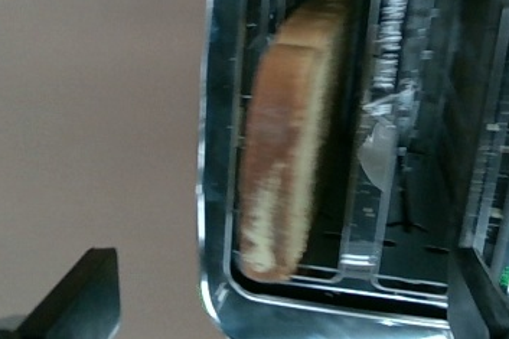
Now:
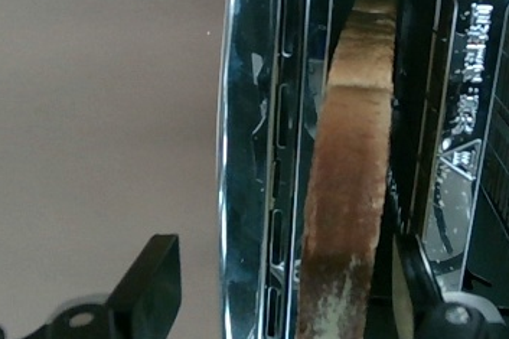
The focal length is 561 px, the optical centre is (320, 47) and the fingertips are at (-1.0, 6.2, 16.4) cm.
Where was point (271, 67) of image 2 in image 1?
[239, 33]
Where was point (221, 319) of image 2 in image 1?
[198, 231]
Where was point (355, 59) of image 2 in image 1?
[298, 27]
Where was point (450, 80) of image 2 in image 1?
[370, 48]
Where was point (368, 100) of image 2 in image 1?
[299, 53]
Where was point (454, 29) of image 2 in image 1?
[377, 10]
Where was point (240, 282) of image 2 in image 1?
[212, 201]
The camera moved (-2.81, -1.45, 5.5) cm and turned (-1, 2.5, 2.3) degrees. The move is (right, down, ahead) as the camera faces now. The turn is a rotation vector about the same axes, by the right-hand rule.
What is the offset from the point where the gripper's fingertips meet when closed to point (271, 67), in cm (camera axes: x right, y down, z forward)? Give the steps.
In image 1: (239, 33)
Lens distortion: small
With the camera's turn undone = (239, 33) rotated by (1, -2.5, -2.3) degrees = (213, 27)
Parallax in x = 213 - 271 = -58 px
Pixels from centre = 213 - 320 = -107 px
Depth = (focal length * move right - pixels from centre * move ahead) / parallax = (561 * (-2.81) - (-107) * 5.5) / (-58) = (-1576.41 - (-588.5)) / (-58) = -987.91 / (-58) = 17.0 cm
Right of the camera = (x - centre x) * depth / focal length = (271 - 320) * 17.0 / 561 = -1.5 cm
Down from the camera = (y - centre y) * depth / focal length = (67 - 47) * 17.0 / 561 = 0.6 cm
Offset = (right, down, depth) - fingertips = (-1.5, 0.6, 17.0) - (-1.0, 6.2, 16.4) = (-0.5, -5.6, 0.6) cm
Between the fingers? no
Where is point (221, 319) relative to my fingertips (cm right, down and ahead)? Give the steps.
In image 1: (198, 231)
Lens distortion: small
With the camera's turn undone = (198, 231) rotated by (1, -2.5, -2.3) degrees = (180, 227)
Parallax in y = 227 - 319 = -92 px
Pixels from centre = 227 - 47 = 180 px
Depth = (focal length * move down - pixels from centre * move ahead) / parallax = (561 * (-1.45) - 180 * 5.5) / (-92) = (-813.45 - 990) / (-92) = -1803.45 / (-92) = 19.6 cm
Right of the camera = (x - centre x) * depth / focal length = (221 - 320) * 19.6 / 561 = -3.5 cm
Down from the camera = (y - centre y) * depth / focal length = (319 - 47) * 19.6 / 561 = 9.5 cm
Offset = (right, down, depth) - fingertips = (-3.5, 9.5, 19.6) - (-1.0, 6.2, 16.4) = (-2.5, 3.3, 3.2) cm
Between the fingers? no
